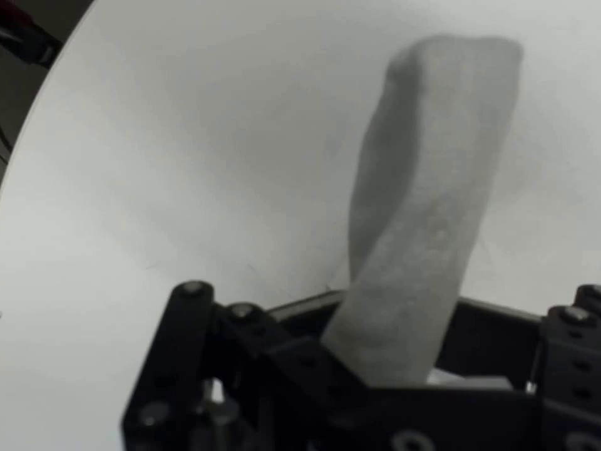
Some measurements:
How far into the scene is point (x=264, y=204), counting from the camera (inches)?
13 in

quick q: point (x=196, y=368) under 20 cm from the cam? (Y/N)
Y

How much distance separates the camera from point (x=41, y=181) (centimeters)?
31 cm

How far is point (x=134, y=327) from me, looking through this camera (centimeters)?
33 cm

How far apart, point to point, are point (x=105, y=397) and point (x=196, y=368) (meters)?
0.29 m

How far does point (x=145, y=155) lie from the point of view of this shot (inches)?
12 in

